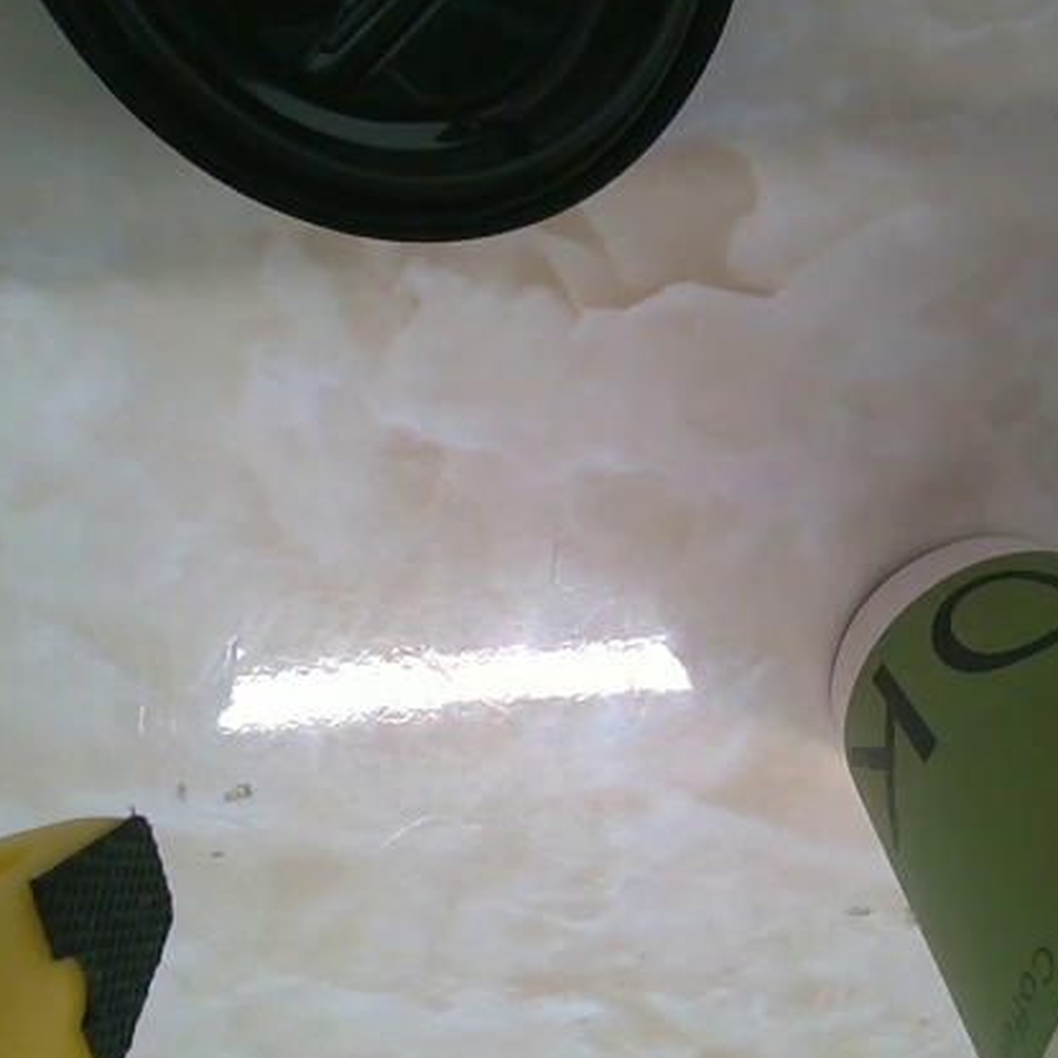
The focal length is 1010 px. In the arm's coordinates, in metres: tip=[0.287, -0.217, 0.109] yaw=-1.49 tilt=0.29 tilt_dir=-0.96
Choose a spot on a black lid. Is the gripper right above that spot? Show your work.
Black lid: at (386, 62)
Going straight down, the gripper lands at: (522, 543)
Gap right in the image ≈ -0.019 m
Gap up in the image ≈ 0.079 m
Image right, in the arm's axes = (cos(yaw), sin(yaw)) = (cos(-1.49), sin(-1.49)) = (0.081, -0.997)
Image up, in the arm's axes = (-sin(yaw), cos(yaw)) = (0.997, 0.081)
Move = gap right × image right + gap up × image up = -0.019 × (0.081, -0.997) + 0.079 × (0.997, 0.081) = (0.077, 0.025) m
New position = tip + move = (0.287, -0.217) + (0.077, 0.025) = (0.364, -0.192) m
Distance to move = √(0.077² + 0.025²) = 0.081 m
Lined up (within 0.02 m)? 0.081 ≥ 0.02, so no
